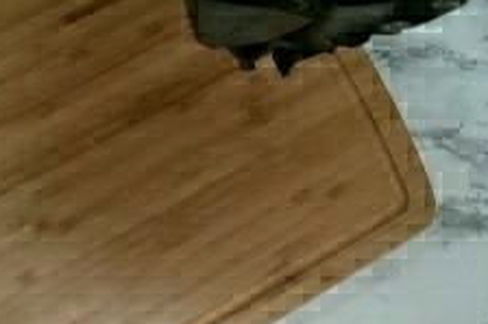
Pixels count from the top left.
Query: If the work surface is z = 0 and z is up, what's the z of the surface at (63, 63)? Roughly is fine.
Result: ~2 cm
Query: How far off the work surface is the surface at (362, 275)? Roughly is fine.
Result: ~0 cm
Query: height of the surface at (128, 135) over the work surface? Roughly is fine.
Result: ~2 cm
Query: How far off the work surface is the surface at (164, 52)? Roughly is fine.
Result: ~2 cm
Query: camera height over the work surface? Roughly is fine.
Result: ~39 cm
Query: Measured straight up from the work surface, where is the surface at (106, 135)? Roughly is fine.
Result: ~2 cm
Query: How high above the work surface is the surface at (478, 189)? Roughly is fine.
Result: ~0 cm
